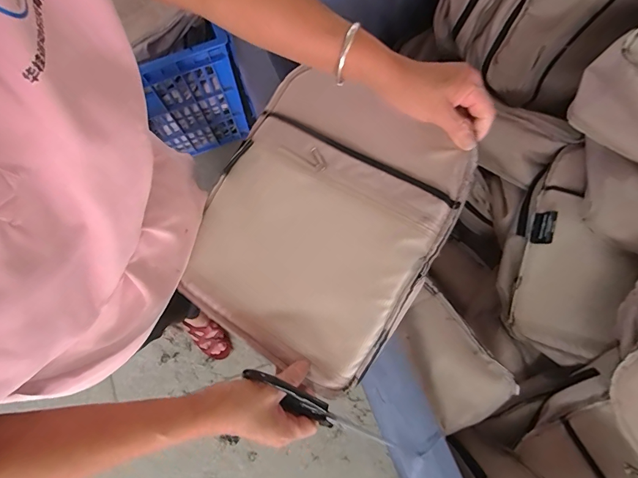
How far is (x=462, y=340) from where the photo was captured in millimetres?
561

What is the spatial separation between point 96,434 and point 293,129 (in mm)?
397

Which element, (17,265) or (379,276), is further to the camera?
(379,276)

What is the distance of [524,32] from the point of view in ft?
2.421

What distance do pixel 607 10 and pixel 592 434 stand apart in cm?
72.7

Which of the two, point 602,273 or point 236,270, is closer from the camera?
point 236,270

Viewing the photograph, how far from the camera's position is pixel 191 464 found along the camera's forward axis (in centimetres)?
110.5

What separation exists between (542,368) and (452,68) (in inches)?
21.91

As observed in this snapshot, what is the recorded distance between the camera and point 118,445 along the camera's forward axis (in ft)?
1.071

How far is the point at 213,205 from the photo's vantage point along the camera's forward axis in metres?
0.491

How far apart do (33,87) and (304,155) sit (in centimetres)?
31.8

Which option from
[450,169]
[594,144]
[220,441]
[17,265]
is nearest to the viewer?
[17,265]

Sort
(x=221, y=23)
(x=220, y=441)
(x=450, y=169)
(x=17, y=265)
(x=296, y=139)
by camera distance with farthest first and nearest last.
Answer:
(x=220, y=441), (x=296, y=139), (x=450, y=169), (x=221, y=23), (x=17, y=265)

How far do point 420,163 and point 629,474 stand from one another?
1.828ft

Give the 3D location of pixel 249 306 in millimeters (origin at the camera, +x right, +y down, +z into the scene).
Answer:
(-87, 84, 463)

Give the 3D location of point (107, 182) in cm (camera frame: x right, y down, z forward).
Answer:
(-15.5, -4.2, 26.4)

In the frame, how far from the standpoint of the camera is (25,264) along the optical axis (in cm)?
21.7

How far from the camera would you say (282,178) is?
486 millimetres

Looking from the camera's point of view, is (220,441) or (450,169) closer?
(450,169)

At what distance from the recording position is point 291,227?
1.552 ft

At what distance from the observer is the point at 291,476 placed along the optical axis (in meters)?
1.124

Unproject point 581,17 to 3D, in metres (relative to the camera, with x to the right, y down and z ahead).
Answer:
(0.460, -0.392, 0.707)

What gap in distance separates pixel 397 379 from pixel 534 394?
0.308 m
